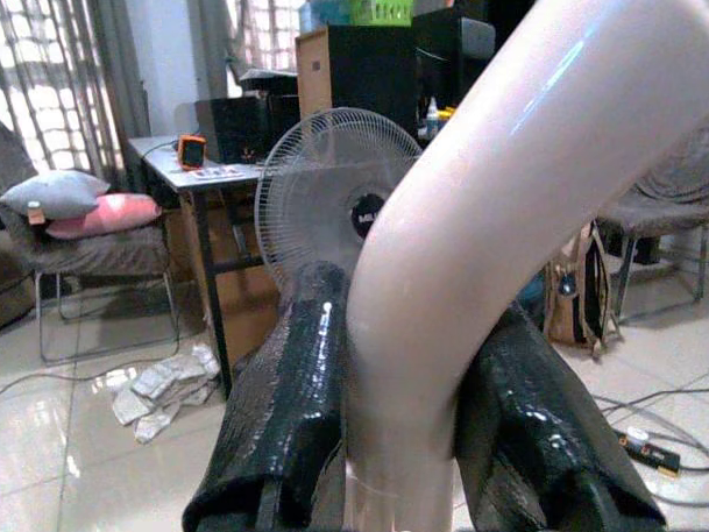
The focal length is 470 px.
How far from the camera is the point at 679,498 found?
953 millimetres

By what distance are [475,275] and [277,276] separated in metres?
0.805

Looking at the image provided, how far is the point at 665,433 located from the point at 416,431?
1321mm

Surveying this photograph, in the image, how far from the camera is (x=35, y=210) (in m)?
1.333

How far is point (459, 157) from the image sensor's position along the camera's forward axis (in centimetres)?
6.1

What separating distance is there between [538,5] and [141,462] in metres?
1.269

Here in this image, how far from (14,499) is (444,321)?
1314 millimetres

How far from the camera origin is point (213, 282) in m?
1.097

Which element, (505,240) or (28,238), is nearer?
(505,240)

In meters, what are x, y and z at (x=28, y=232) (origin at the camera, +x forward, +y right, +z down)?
(1.372, -0.950, -0.099)

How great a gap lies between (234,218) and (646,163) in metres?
1.101

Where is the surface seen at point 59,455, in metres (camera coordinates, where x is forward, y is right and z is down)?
(1.137, -0.703, 0.453)

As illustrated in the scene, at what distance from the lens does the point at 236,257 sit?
1.124 m

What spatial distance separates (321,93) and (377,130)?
0.226 meters

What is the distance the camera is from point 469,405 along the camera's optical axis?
0.070m

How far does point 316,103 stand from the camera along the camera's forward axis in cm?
109.2

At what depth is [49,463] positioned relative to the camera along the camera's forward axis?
3.658 ft

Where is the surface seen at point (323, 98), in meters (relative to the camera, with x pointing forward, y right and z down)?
(1.055, -0.071, -0.378)

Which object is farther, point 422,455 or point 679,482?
point 679,482

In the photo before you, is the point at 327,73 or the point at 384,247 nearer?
the point at 384,247

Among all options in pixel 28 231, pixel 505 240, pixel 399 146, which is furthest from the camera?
pixel 28 231

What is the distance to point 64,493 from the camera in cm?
104.1

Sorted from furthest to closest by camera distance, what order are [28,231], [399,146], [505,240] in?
[28,231] > [399,146] > [505,240]
